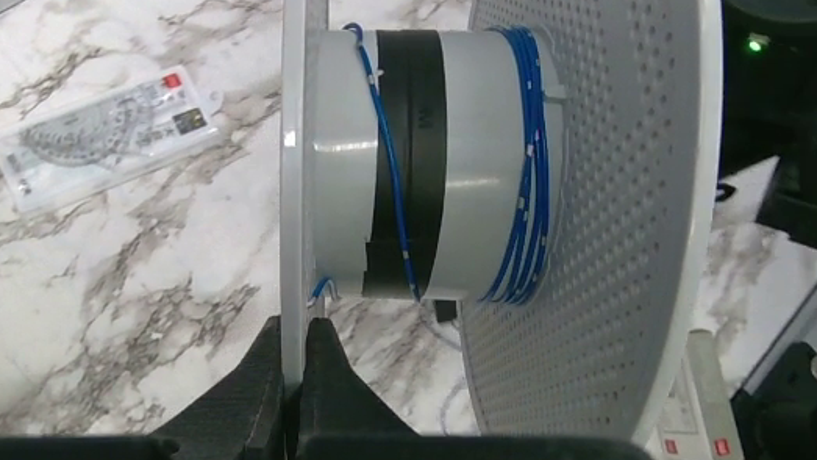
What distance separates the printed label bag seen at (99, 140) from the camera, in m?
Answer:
0.518 metres
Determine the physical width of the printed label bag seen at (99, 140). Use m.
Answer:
0.076 metres
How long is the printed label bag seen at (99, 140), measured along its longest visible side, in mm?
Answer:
186 millimetres
